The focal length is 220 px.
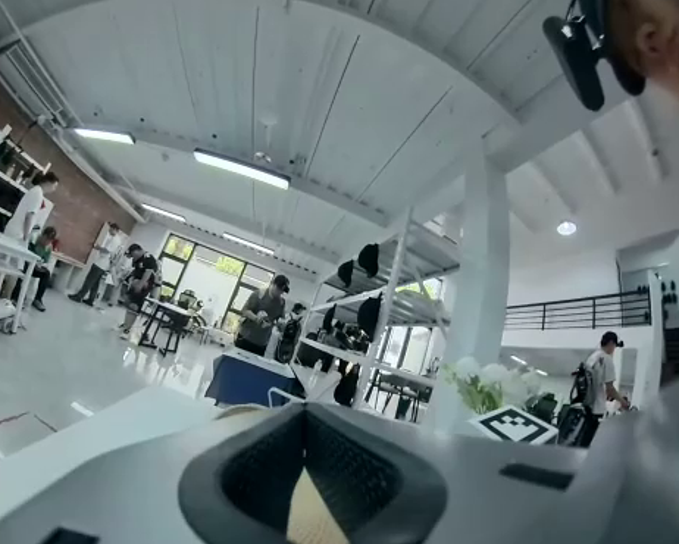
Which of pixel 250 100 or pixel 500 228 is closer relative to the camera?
pixel 500 228

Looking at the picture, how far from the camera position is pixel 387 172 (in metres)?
2.450

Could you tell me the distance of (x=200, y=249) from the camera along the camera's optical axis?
4.213 metres

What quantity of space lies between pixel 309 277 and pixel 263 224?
1502mm

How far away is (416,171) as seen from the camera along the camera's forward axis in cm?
231.4

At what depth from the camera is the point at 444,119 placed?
65.91 inches

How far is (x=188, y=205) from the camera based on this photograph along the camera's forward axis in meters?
3.960

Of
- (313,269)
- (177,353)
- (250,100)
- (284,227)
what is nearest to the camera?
(250,100)

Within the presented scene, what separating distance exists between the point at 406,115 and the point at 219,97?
1.831 metres

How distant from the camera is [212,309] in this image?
405.1 cm

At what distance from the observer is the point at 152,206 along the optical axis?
12.477 feet

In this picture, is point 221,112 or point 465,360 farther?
point 221,112

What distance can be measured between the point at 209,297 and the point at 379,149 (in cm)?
404.2

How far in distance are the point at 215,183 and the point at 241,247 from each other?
1531 mm

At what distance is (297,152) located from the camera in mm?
2440

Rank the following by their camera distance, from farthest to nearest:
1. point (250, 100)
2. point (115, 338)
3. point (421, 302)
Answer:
1. point (115, 338)
2. point (250, 100)
3. point (421, 302)

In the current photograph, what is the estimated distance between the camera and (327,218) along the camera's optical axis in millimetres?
3668

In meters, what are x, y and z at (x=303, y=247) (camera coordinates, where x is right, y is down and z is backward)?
(-0.745, -0.517, -4.630)

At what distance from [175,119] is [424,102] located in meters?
2.798

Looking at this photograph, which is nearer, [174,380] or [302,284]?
[174,380]

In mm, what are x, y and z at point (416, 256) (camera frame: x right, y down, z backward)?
(604, -125, -1745)

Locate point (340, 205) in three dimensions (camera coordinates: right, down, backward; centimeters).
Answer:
(2.1, -88.7, -293.5)

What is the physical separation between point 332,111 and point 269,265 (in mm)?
3383
